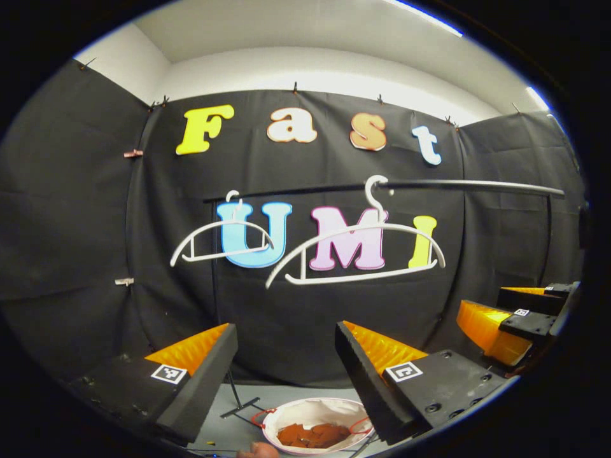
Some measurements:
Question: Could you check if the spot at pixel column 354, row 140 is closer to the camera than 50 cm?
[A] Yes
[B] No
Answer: B

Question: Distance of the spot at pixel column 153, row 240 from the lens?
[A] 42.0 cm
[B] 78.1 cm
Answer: B

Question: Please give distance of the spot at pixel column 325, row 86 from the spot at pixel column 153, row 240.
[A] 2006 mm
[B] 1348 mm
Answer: B

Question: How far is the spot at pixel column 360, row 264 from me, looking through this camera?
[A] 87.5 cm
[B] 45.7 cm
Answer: A

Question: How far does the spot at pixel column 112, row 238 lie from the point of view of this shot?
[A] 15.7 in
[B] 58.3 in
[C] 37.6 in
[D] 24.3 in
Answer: D

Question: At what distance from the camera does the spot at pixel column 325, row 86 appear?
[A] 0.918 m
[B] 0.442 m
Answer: A

